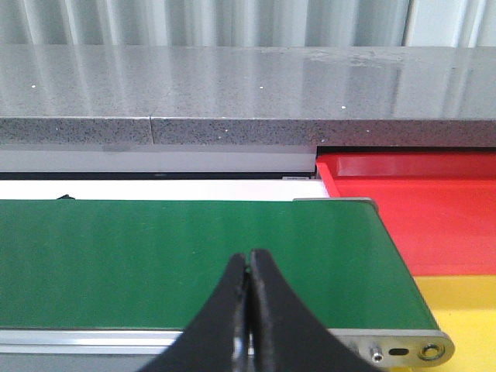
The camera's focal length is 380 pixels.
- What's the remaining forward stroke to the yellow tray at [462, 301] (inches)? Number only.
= 6.9
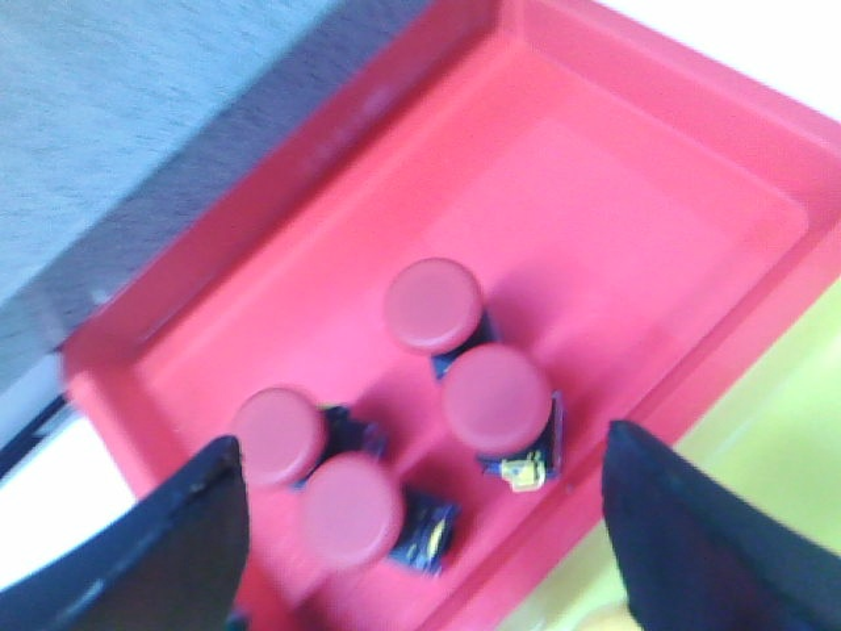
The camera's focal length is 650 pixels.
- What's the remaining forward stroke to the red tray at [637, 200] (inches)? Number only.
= 8.3
